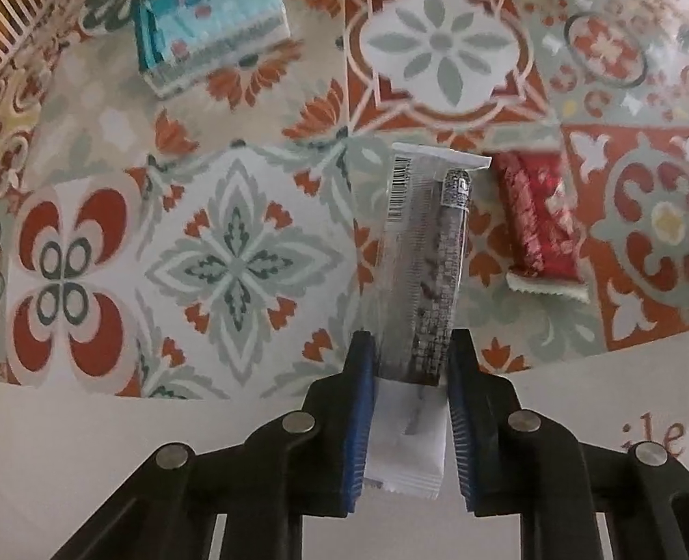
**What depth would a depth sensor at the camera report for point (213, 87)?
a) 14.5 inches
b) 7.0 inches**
b

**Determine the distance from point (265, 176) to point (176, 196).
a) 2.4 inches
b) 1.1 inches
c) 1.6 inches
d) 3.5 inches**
c

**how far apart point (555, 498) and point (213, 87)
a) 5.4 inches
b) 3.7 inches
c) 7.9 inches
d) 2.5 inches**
c

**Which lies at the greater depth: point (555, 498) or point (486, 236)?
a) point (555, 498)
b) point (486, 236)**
b

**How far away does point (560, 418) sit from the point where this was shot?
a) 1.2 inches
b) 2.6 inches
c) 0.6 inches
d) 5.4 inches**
d

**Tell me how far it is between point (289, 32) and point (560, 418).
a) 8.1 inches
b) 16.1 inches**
a

